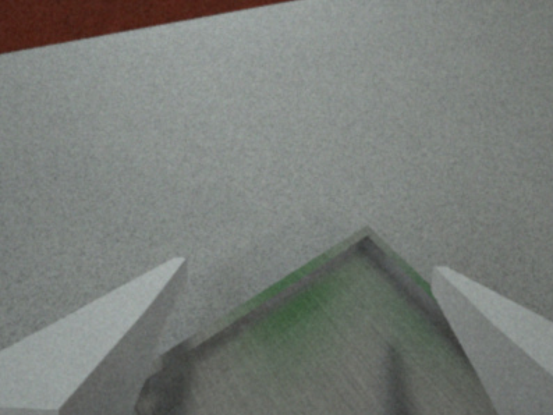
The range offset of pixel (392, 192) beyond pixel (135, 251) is forty millimetres.
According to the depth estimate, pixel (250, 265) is two hundred eight millimetres from the camera.
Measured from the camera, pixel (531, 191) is two hundred fifty-nine millimetres away.
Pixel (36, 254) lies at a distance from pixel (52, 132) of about one hundred seven millimetres.
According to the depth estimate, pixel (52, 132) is two hundred sixty-eight millimetres from the camera.
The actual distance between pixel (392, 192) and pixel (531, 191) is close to one hundred two millimetres.
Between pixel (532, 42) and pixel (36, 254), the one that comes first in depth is pixel (36, 254).
